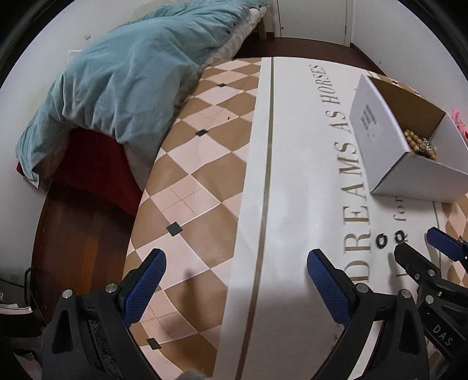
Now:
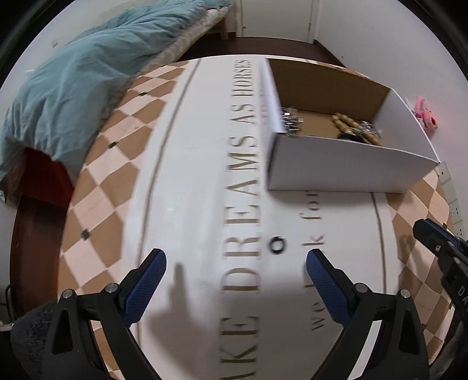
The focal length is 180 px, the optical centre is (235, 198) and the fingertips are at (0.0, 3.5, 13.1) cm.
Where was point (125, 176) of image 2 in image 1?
[227, 167]
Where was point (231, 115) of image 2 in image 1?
[328, 121]
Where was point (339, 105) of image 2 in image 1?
[407, 122]
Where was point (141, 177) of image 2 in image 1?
[250, 170]
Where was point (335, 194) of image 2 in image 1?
[412, 201]
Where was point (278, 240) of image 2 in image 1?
[382, 237]
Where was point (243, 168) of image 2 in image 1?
[351, 172]
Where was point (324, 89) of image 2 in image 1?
[400, 109]
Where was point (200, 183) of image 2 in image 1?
[317, 182]
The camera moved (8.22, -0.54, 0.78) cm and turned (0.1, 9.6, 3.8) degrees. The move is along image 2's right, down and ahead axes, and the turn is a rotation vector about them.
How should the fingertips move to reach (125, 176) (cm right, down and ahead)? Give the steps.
Match in image 1: (227, 167)
Lens distortion: too large to triangulate
Depth ~ 17.0 cm
Right of the camera ~ -12.1 cm
Down from the camera ~ -2.5 cm
Offset = (right, down, depth) - fingertips = (-12.1, -2.5, 17.0) - (0.0, 3.5, 13.1) = (-12.1, -6.0, 3.9) cm
Between the fingers? no
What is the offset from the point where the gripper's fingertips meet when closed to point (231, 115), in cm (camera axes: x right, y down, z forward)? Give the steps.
Match in image 1: (328, 121)
Lens distortion: too large to triangulate
Depth ~ 19.8 cm
Right of the camera ~ -0.4 cm
Down from the camera ~ -9.9 cm
Offset = (right, down, depth) - fingertips = (-0.4, -9.9, 19.8) - (0.0, 3.5, 13.1) = (-0.4, -13.4, 6.7) cm
Between the fingers? no
